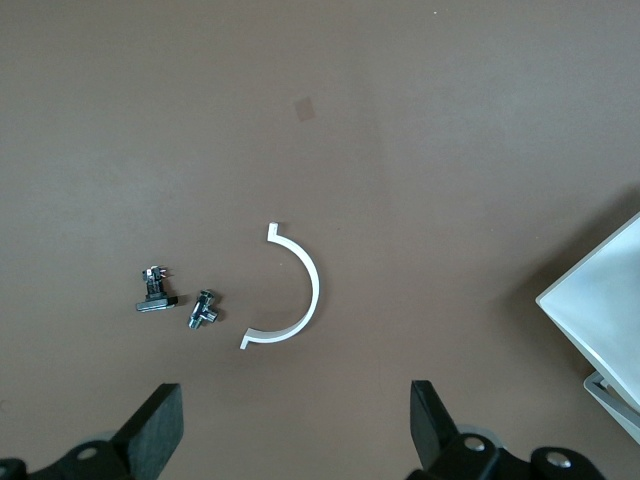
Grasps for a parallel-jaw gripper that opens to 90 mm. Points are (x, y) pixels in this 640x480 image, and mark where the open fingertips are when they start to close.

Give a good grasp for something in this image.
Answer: [[144, 266], [171, 313]]

